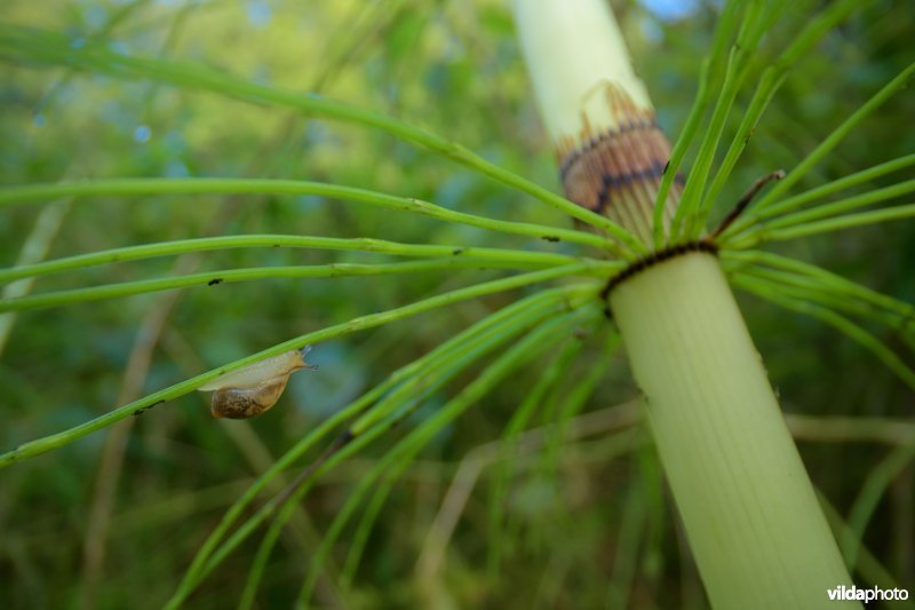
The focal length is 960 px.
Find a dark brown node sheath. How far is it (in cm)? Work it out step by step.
Pixel: (619, 166)
Endpoints: (604, 87), (644, 240)
Size in the image = √((644 - 604)² + (240 - 87)²) = 158 px
Real size ≈ 1.8 cm
Depth = focal length × real size / size in the image = 960 × 1.8 / 158 = 10.9 cm
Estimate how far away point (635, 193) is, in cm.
10.5
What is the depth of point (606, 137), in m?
0.110
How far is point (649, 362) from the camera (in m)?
0.101
